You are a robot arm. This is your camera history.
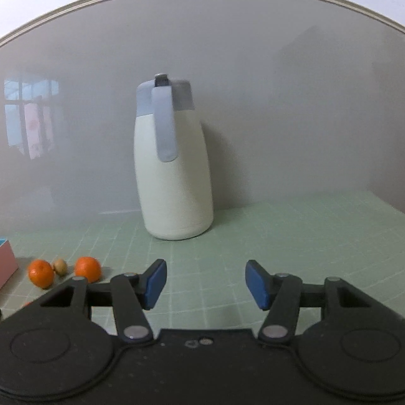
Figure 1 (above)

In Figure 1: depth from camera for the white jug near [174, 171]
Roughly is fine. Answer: About 35 cm.
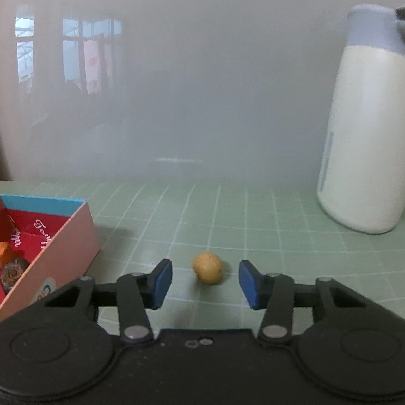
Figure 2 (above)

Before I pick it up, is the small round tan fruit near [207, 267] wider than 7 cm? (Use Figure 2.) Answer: no
